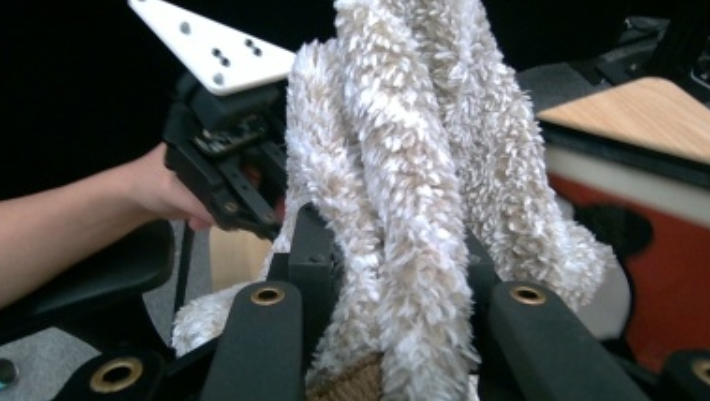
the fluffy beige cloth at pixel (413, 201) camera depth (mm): 78
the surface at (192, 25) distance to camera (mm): 204
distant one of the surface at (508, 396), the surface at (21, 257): surface at (21, 257)
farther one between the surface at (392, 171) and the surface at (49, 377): surface at (49, 377)
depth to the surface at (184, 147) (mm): 231
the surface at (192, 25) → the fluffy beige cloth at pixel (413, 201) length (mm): 181
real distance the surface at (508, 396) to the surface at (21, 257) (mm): 391
